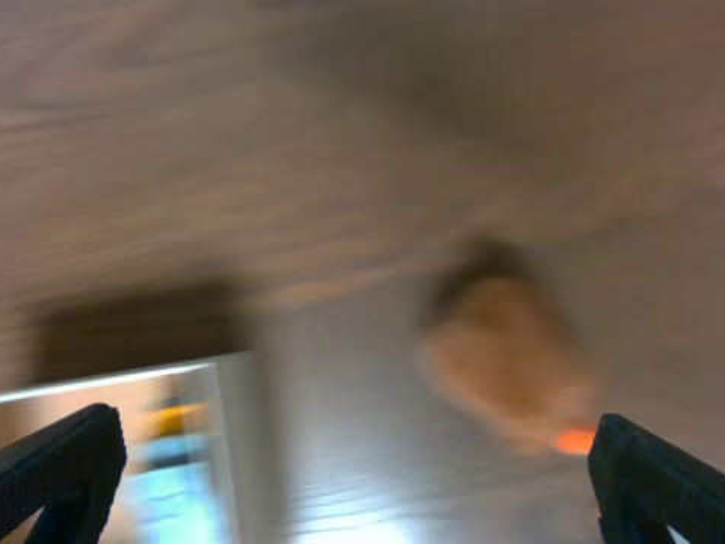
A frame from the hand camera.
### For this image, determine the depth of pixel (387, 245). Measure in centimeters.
37.8 cm.

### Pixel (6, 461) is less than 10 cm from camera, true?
Yes.

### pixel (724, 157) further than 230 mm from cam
Yes.

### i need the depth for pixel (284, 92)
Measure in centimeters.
39.0 cm.

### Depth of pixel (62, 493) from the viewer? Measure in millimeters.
77 mm.

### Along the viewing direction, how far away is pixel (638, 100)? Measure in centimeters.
37.9 cm.

